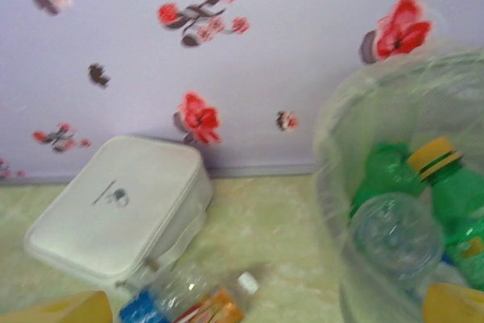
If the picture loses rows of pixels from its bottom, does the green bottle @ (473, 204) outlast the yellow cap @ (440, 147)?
no
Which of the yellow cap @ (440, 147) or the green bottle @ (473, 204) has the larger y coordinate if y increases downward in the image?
the green bottle
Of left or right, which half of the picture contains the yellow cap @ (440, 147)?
right
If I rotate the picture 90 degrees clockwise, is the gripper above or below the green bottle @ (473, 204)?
above
